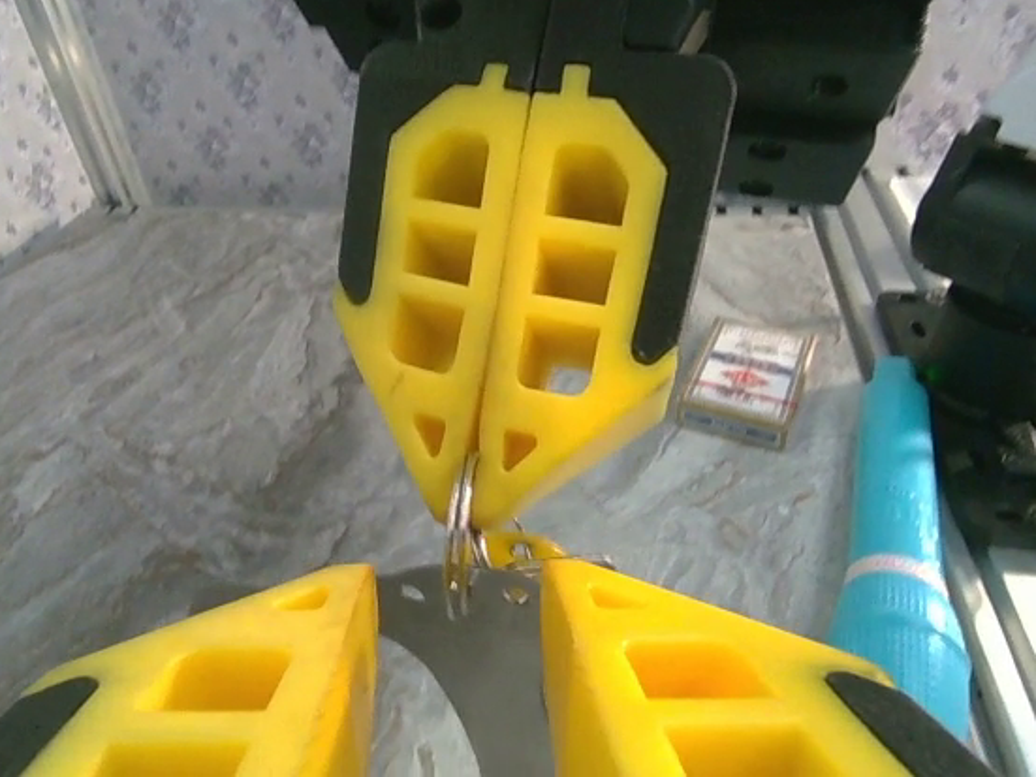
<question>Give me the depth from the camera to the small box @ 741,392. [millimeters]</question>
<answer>The camera is 404mm from the small box @ 741,392.</answer>
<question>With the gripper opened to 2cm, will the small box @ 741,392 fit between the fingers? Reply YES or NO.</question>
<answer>NO</answer>
